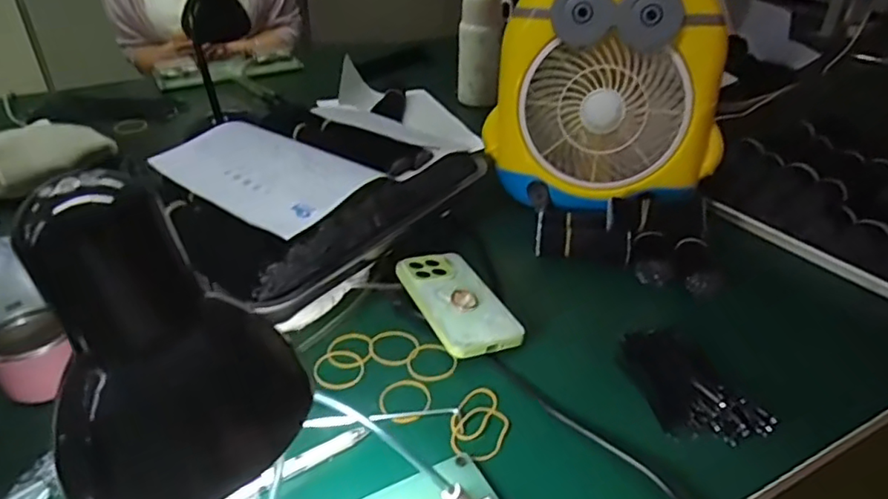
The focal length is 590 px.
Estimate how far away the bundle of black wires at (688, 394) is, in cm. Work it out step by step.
Edge pixels: (623, 336), (740, 443)
Real size ≈ 13.0 cm
Size in pixels = sqrt((740 - 623)^2 + (443 - 336)^2) = 159 px
Distance from the camera = focal length * real size / size in pixels = 590 * 13.0 / 159 = 48.2 cm
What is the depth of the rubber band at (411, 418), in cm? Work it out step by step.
Edge pixels: (377, 402), (432, 402)
Real size ≈ 4.4 cm
Size in pixels = 432 - 377 = 55 px
Distance from the camera = focal length * real size / size in pixels = 590 * 4.4 / 55 = 47.2 cm
